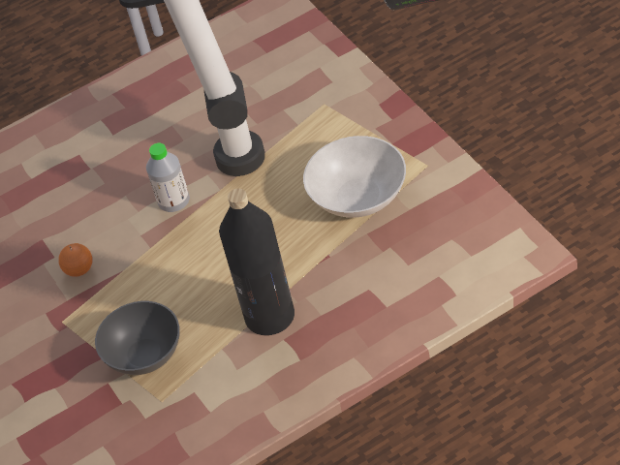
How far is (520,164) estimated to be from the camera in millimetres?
3987

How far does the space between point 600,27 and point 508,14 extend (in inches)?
10.24

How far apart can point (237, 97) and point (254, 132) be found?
204 mm

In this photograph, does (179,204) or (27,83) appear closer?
(179,204)

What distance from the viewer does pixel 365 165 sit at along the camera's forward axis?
113.29 inches

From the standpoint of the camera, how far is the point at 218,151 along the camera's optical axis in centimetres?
292.7

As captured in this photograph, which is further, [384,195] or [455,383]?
[455,383]

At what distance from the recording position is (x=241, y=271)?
8.361ft

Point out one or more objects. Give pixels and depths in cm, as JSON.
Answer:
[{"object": "bowl", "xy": [355, 175], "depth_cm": 287.7}]

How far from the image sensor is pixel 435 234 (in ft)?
9.072

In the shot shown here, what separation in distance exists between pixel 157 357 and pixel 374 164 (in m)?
0.546

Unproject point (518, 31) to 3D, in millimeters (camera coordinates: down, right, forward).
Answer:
(-552, 574, 4304)

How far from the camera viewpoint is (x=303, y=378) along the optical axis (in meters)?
2.605

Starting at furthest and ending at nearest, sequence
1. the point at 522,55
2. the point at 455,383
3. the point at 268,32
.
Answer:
the point at 522,55 > the point at 455,383 > the point at 268,32

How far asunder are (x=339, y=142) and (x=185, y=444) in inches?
25.63

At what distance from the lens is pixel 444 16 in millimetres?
4387

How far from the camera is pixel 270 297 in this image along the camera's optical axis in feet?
8.537

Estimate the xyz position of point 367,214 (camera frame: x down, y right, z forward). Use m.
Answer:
(-0.032, 0.102, 2.769)
